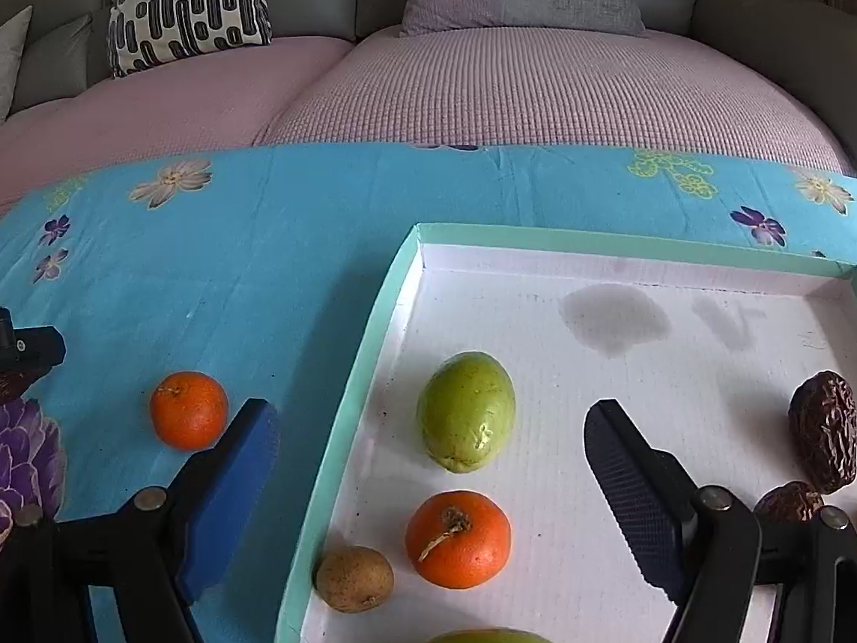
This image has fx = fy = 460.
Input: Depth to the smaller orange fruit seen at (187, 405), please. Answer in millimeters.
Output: 179 millimeters
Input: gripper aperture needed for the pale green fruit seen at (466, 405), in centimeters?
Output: 4 centimeters
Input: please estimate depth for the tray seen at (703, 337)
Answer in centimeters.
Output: 21 centimeters
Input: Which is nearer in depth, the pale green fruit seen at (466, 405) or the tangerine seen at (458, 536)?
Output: The tangerine
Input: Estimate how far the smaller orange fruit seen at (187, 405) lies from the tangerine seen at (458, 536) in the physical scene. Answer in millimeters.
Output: 129 millimeters
